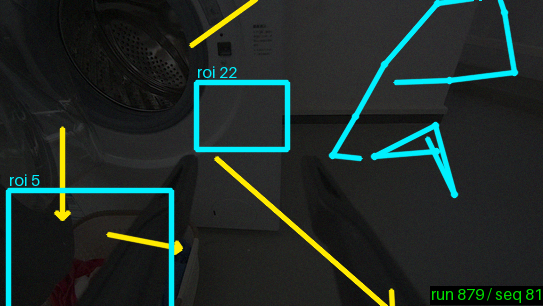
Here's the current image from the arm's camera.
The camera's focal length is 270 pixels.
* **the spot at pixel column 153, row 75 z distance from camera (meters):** 0.831
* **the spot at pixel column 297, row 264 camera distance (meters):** 0.644
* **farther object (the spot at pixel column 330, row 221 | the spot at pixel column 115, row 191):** spot at pixel column 115, row 191
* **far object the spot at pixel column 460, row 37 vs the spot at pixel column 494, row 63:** spot at pixel column 494, row 63
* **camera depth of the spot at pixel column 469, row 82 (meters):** 1.364
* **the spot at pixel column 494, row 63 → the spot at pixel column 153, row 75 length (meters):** 1.655
